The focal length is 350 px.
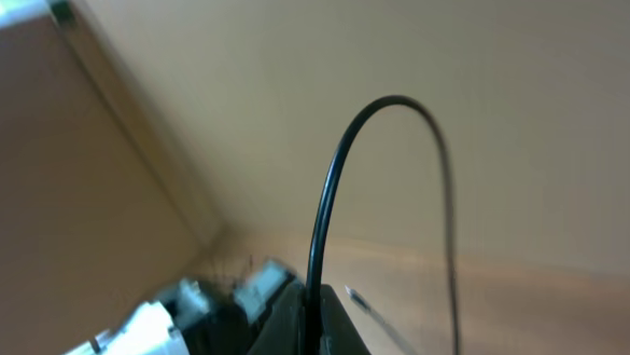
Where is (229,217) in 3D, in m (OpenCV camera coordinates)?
(-0.277, 0.129, 1.137)

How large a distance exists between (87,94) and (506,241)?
0.994 m

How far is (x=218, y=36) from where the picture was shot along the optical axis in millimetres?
688

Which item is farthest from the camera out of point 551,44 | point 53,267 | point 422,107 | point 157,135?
point 157,135

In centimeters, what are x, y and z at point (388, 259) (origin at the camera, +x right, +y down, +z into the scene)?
(17.2, 19.2, 82.7)

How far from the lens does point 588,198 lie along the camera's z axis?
54.3cm

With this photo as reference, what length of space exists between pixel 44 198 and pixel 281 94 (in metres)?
0.589

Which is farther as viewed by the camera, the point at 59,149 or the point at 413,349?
the point at 59,149

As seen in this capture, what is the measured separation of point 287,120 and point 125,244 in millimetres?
561

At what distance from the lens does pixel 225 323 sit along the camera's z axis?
331 mm

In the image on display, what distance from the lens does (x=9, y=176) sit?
72.7 cm

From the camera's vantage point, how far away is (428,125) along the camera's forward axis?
598 millimetres

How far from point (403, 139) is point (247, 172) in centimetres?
45.5

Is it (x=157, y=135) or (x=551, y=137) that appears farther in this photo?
(x=157, y=135)

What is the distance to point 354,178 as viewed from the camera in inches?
30.02

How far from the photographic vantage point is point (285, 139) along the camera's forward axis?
786mm

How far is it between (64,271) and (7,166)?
0.870 feet

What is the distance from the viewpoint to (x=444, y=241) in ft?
2.467

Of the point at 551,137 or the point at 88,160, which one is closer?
the point at 551,137

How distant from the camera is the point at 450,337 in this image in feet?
2.080

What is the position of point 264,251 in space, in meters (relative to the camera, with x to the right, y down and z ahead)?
(-0.144, 0.212, 1.001)

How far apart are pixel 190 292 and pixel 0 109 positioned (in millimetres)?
693

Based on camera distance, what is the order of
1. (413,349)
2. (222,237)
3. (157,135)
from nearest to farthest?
(413,349) < (157,135) < (222,237)
